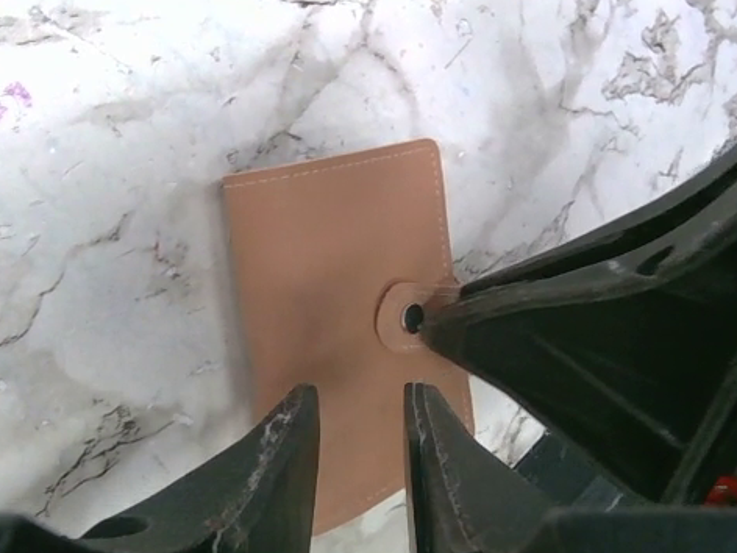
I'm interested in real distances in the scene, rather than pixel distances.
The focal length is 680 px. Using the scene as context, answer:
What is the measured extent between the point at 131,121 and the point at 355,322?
0.261 feet

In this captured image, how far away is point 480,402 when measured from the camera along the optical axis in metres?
0.26

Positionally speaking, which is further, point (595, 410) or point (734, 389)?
point (595, 410)

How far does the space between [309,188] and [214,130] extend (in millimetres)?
30

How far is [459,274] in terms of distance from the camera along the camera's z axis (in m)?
0.25

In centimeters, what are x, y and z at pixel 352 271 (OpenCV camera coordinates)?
(-0.5, -0.1, 19.6)

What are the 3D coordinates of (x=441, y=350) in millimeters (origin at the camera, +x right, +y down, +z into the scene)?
(21, 22, 195)

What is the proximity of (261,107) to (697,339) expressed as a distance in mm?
130

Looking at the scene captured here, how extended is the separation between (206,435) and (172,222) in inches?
2.35

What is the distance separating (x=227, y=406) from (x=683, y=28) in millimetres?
288

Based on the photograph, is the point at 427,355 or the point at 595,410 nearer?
the point at 595,410

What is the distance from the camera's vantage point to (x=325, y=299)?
19.1 centimetres

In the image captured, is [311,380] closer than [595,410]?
No

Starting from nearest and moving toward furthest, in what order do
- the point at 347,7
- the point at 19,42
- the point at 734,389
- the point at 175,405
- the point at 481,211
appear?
1. the point at 734,389
2. the point at 19,42
3. the point at 175,405
4. the point at 347,7
5. the point at 481,211

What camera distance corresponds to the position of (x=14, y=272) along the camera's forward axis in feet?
0.52

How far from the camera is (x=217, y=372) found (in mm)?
191

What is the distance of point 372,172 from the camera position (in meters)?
0.20

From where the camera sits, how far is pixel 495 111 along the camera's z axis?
254 mm

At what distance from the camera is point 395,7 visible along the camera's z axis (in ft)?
0.73

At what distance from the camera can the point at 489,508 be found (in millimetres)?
78

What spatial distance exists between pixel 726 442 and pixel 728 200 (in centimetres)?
5.1

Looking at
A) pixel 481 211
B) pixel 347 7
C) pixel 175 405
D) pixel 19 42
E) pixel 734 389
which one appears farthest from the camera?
pixel 481 211

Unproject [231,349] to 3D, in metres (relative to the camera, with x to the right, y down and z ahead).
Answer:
(-0.039, 0.021, 0.193)
